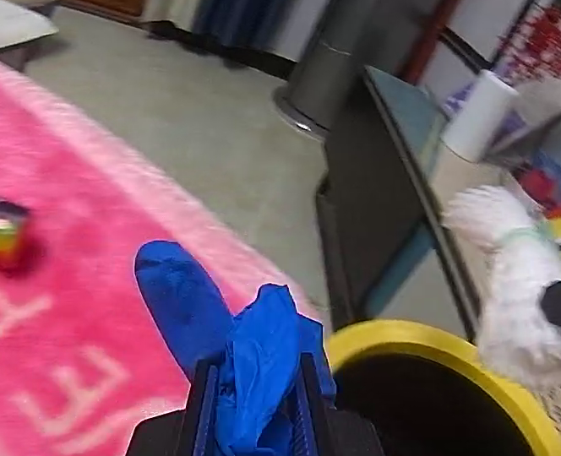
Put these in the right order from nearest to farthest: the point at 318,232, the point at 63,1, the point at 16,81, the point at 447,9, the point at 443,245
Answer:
the point at 16,81, the point at 443,245, the point at 318,232, the point at 447,9, the point at 63,1

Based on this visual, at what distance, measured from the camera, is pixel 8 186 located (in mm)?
276

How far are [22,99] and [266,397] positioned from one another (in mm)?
339

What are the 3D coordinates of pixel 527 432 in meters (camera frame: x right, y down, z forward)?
(0.220, 0.175, 0.394)

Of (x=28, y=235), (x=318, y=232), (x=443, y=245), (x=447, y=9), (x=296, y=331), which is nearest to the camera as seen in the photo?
(x=296, y=331)

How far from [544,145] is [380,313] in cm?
61.6

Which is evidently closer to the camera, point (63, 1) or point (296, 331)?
point (296, 331)

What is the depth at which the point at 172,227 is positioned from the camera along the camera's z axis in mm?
308

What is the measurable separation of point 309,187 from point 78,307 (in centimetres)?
141.9

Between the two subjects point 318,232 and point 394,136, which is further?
point 318,232

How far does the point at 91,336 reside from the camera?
0.737 feet

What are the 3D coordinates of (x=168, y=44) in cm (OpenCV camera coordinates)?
(-46.3, -78.2, 207.2)

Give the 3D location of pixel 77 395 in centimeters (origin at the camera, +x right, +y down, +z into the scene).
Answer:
(-8.5, 7.0, 19.8)

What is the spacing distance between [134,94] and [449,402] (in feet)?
4.852

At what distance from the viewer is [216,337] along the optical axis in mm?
119

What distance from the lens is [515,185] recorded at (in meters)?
1.068

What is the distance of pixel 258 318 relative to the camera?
0.396 ft

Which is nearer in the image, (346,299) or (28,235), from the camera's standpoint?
(28,235)

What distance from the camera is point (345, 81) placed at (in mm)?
1850

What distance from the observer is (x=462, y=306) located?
2.345ft

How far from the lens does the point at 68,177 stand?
0.997 feet

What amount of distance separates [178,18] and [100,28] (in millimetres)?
329

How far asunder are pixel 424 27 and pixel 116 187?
1796mm
